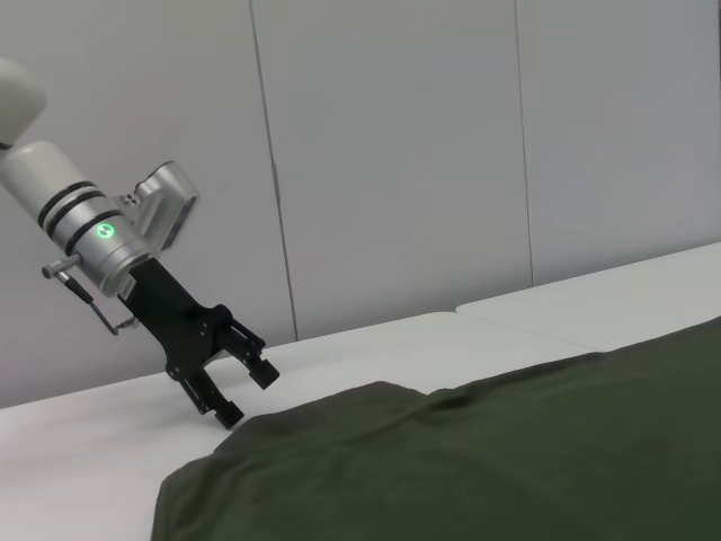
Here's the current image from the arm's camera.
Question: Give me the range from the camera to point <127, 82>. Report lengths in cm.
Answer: The range from the camera to point <127, 82> is 79.9 cm.

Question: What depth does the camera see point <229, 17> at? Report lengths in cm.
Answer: The distance between the lens and point <229, 17> is 83.5 cm.

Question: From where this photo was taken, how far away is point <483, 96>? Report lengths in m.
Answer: The z-distance from the camera to point <483, 96> is 0.989 m.

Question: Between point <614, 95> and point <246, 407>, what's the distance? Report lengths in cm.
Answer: Point <614, 95> and point <246, 407> are 78.0 cm apart.

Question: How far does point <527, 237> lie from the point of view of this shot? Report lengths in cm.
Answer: In camera coordinates, point <527, 237> has a depth of 104.8 cm.

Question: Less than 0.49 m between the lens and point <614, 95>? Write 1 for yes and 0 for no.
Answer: 0

